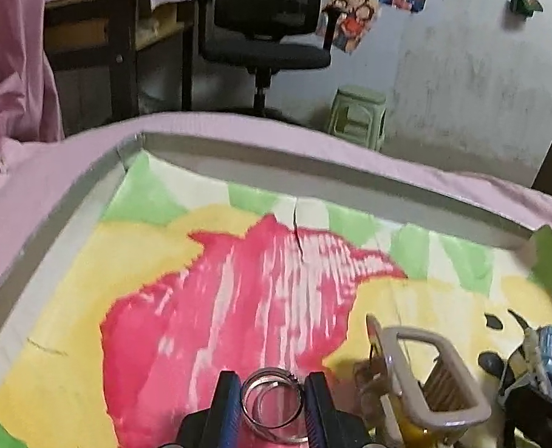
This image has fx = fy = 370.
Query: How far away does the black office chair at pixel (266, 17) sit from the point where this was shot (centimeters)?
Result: around 152.2 cm
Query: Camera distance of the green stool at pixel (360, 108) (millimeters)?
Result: around 1725 mm
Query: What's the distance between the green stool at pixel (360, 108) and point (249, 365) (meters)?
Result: around 1.741 m
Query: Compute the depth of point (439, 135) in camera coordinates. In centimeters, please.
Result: around 208.5 cm
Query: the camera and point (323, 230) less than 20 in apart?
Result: yep
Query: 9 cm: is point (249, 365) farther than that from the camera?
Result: yep
